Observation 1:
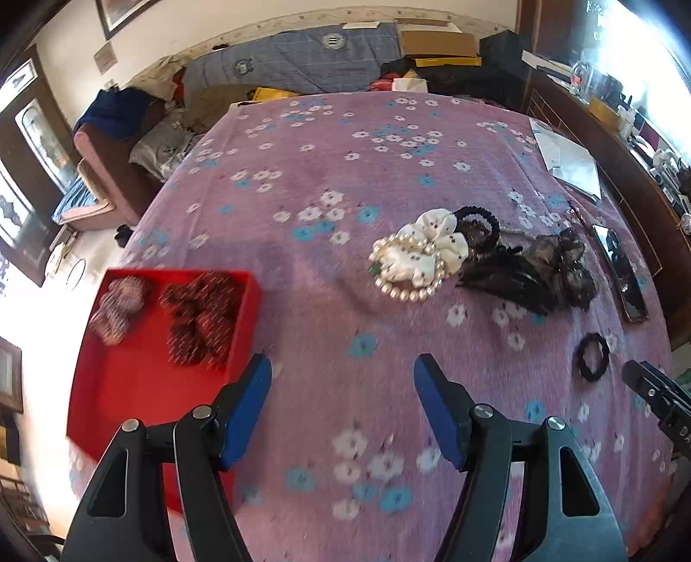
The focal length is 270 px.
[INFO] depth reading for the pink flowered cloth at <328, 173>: 34 cm
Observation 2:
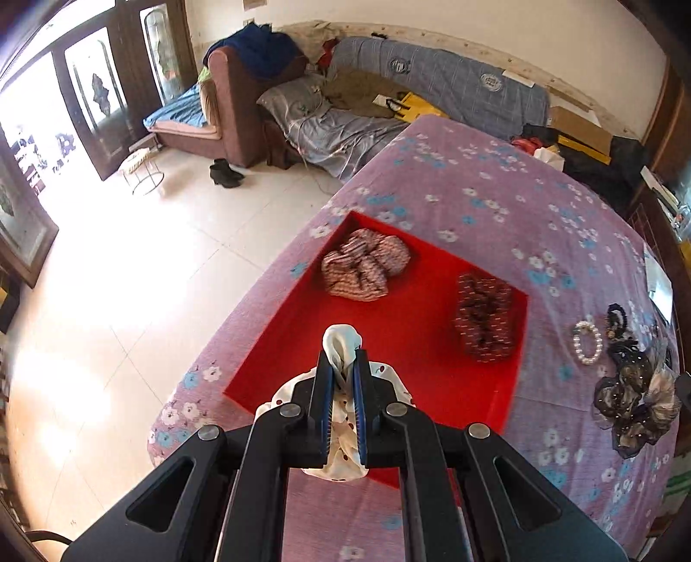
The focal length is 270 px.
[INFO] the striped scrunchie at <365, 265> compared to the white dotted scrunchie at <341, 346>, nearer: the white dotted scrunchie
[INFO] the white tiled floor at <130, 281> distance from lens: 121 cm
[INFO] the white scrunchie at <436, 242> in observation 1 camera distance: 24 cm
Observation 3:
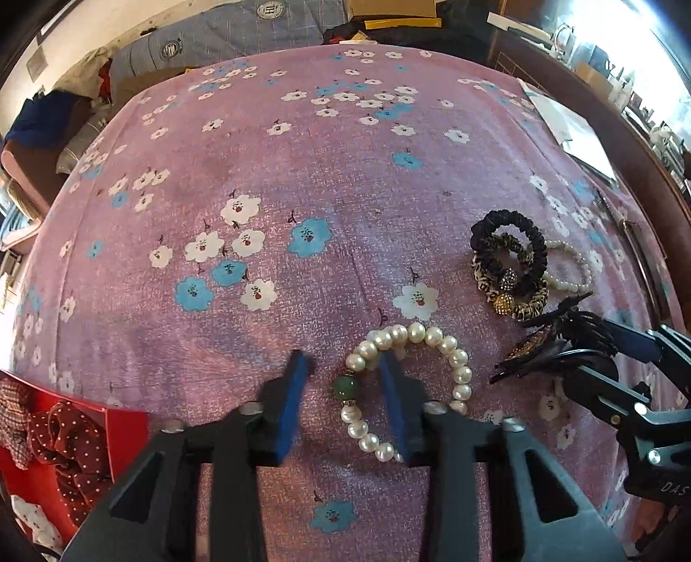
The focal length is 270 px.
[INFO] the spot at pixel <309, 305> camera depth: 14 cm
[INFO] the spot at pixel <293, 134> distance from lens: 20 cm
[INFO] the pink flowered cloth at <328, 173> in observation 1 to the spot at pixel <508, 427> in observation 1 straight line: 35 cm
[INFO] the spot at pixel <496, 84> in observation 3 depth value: 28 cm
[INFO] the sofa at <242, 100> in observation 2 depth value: 122 cm
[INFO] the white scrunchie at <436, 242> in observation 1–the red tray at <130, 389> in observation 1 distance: 36 cm
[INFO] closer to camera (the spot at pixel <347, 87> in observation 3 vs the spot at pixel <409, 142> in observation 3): the spot at pixel <409, 142> in observation 3
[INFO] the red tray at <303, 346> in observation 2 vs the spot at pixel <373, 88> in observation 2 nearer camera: the red tray at <303, 346> in observation 2
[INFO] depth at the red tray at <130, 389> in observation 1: 21 cm
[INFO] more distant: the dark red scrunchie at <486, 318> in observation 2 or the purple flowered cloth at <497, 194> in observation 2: the purple flowered cloth
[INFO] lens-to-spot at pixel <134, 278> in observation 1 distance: 24 cm
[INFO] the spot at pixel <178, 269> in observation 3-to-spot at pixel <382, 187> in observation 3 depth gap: 3 cm
